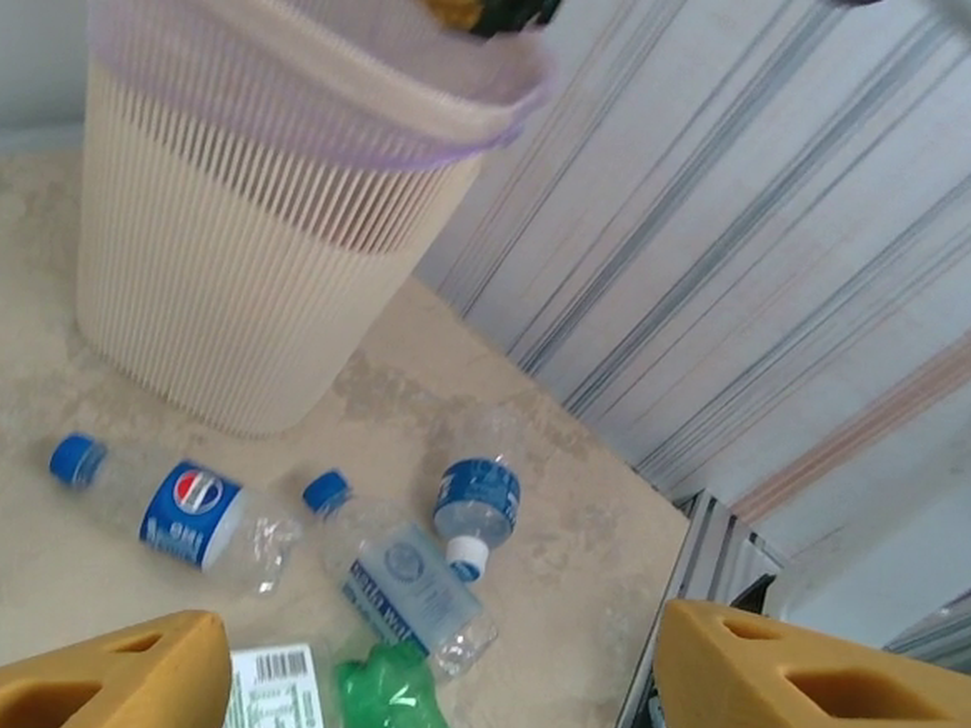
Ignoring left-right and up-down, how far ahead of the fingers along the gripper's pointing direction is the ribbed bin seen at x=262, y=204? Tell me briefly.

Looks like 0.293 m.

How far ahead of the fingertips is the white-capped bottle seen at x=477, y=508, measured along the gripper's pointing direction? Tell me briefly.

About 0.335 m.

Say how far the tool tip is from the blue-capped bottle seen at x=195, y=515. Tell me briefly.

Close to 0.319 m.

The ribbed bin, left or right of the fingertips, and how much? Answer in a sentence.

It comes to 0.095 m left.

Does the white-capped bottle seen at x=477, y=508 lie on the left-hand or right-hand side of the gripper? Tell me briefly.

Right, no doubt.

